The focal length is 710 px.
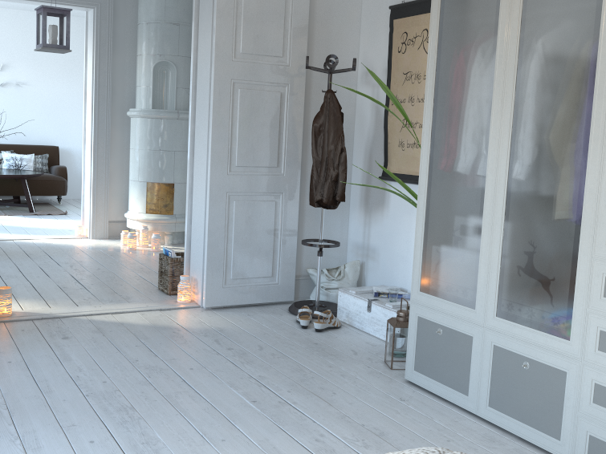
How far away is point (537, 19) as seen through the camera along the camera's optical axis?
17.6ft

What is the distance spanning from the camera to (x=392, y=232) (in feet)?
15.5

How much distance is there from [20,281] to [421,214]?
3204mm

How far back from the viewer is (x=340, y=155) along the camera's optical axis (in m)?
4.45

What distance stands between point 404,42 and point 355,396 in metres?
2.36

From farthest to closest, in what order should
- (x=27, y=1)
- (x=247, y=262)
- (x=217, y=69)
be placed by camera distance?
1. (x=27, y=1)
2. (x=247, y=262)
3. (x=217, y=69)

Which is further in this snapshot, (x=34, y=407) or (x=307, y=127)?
(x=307, y=127)

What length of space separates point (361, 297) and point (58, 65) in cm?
801

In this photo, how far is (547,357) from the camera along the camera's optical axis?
274 cm

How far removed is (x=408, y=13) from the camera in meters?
4.49

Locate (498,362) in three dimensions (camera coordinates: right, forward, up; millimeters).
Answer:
(793, 2962, -551)

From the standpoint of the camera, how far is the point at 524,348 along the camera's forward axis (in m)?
2.84

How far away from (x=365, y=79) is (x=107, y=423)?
10.1 feet

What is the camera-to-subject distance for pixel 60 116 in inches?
422

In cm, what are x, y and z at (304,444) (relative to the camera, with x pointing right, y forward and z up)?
(0, 269, -82)

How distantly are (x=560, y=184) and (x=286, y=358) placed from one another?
7.25ft

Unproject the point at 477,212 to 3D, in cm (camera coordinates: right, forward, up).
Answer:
(134, 553, 11)

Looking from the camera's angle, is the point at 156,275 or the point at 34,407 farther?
the point at 156,275

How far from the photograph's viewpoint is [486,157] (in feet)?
18.2

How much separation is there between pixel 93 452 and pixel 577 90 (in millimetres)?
3771

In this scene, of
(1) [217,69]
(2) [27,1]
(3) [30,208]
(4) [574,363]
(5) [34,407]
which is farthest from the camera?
(3) [30,208]

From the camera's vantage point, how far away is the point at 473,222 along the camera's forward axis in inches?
213

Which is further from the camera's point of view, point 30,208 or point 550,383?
point 30,208
